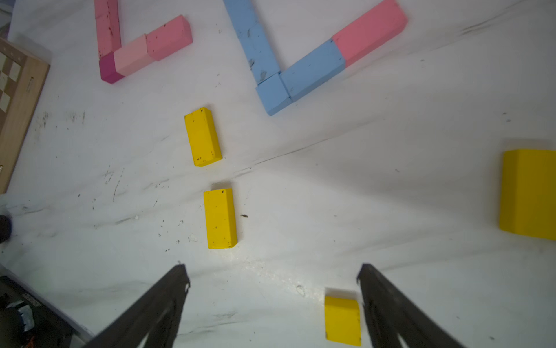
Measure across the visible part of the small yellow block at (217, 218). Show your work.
Physical size ~ 3.3 cm
Edge pixels: (206, 220), (235, 217)
Apparent size = sqrt((235 - 206)**2 + (220 - 217)**2) = 29 px
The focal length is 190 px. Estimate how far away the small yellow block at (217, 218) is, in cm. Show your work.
Depth = focal length * physical size / apparent size = 190 * 3.3 / 29 = 21.6 cm
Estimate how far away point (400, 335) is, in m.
0.068
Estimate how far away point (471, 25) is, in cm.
17.3
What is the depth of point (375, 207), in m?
0.186
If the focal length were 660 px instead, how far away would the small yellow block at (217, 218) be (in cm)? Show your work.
Depth = focal length * physical size / apparent size = 660 * 3.3 / 29 = 75.1 cm
